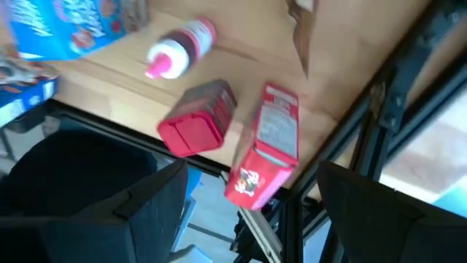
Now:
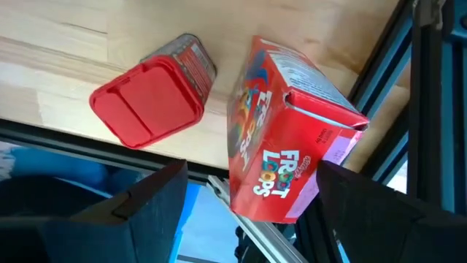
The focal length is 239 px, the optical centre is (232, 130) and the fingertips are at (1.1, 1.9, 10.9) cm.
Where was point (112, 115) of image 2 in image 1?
[169, 137]
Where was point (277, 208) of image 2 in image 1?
[247, 201]
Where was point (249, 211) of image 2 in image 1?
[233, 199]
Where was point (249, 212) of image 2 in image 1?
[233, 200]
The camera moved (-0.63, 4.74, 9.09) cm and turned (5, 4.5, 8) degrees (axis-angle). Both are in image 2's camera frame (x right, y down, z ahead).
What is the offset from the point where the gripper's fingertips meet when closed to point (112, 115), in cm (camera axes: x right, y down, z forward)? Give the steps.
Match in image 1: (169, 137)
Lens distortion: small
Without the rotation = (169, 137) rotated by (-5, -4.5, -8) degrees = (151, 169)
Disparity in y = 169 - 115 = 54 px
Pixels from centre = 169 - 130 = 39 px
Depth = (focal length * move down - pixels from centre * move ahead) / disparity = (239 * 4.74 - 39 * 9.09) / 54 = (1132.86 - 354.51) / 54 = 778.35 / 54 = 14.4 cm
Right of the camera = (x - centre x) * depth / focal length = (112 - 232) * 14.4 / 239 = -7.2 cm
Down from the camera = (y - centre y) * depth / focal length = (115 - 130) * 14.4 / 239 = -0.9 cm
From the fingertips = (right, down, depth) - fingertips = (-7.2, -0.9, 14.4) - (1.1, 1.9, 10.9) = (-8.3, -2.8, 3.5) cm
Would closing now pinch that exact spot? no
